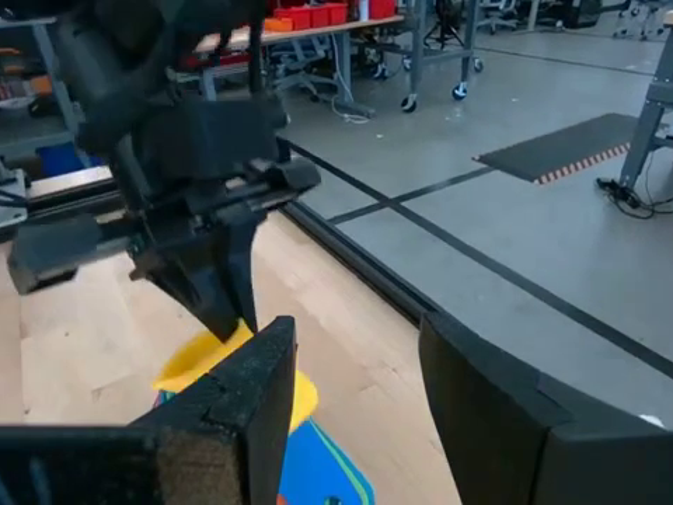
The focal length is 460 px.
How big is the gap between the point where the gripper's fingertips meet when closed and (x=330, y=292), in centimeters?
32.3

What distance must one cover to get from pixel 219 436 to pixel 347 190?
2.421m

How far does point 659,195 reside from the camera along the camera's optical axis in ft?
7.623

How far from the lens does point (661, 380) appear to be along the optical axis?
1371 millimetres

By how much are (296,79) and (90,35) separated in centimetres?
359.3

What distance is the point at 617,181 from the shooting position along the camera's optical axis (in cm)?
233.1

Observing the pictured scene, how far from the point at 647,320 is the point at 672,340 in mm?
96

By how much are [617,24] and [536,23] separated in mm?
875

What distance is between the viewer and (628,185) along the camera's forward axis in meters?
2.310

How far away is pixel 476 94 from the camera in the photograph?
3.810 metres

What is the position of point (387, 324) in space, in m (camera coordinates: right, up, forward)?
(0.043, -0.062, 0.393)

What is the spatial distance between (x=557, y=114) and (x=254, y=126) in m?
3.656

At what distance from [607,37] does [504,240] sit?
4506mm

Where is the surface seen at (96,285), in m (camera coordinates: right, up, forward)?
(-0.248, -0.034, 0.450)

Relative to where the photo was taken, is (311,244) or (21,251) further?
(311,244)

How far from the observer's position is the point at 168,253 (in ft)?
0.741

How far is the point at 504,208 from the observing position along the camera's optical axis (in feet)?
7.352

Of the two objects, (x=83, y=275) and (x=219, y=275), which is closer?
(x=219, y=275)

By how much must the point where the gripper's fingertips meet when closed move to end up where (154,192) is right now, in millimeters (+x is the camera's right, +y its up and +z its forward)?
(-98, 49, 117)

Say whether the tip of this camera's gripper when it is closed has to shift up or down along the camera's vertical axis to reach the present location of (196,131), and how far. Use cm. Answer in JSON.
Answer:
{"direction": "up", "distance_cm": 7.4}

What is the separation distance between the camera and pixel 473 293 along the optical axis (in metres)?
1.716

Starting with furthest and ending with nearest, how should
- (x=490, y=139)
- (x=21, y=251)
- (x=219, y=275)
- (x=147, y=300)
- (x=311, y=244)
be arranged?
(x=490, y=139)
(x=311, y=244)
(x=147, y=300)
(x=219, y=275)
(x=21, y=251)

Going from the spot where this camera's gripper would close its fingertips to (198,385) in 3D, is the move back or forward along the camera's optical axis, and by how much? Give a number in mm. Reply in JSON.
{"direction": "back", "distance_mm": 41}

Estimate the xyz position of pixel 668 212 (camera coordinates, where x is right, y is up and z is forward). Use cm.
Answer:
(154.0, 18.6, 218.0)

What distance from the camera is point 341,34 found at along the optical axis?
319.2 cm

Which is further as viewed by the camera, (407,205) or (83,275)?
(407,205)

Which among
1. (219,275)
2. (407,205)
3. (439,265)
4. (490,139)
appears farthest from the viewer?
(490,139)
